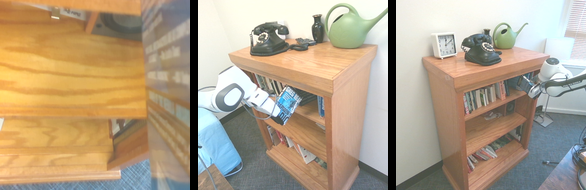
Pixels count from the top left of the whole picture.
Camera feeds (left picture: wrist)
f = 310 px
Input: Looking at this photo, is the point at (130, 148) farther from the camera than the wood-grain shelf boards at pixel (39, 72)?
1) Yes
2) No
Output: 1) Yes
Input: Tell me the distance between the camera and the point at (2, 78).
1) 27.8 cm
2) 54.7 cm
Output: 2) 54.7 cm
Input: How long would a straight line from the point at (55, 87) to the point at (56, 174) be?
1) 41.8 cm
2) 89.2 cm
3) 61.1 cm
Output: 1) 41.8 cm
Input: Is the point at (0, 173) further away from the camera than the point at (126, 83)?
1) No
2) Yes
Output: 2) Yes
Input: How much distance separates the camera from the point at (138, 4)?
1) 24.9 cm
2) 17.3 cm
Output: 1) 24.9 cm
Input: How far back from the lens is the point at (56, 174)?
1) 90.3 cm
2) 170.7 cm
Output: 1) 90.3 cm
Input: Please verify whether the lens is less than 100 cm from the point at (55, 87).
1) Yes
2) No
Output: 1) Yes
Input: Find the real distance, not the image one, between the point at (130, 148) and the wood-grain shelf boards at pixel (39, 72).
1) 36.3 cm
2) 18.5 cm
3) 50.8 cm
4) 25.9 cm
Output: 1) 36.3 cm
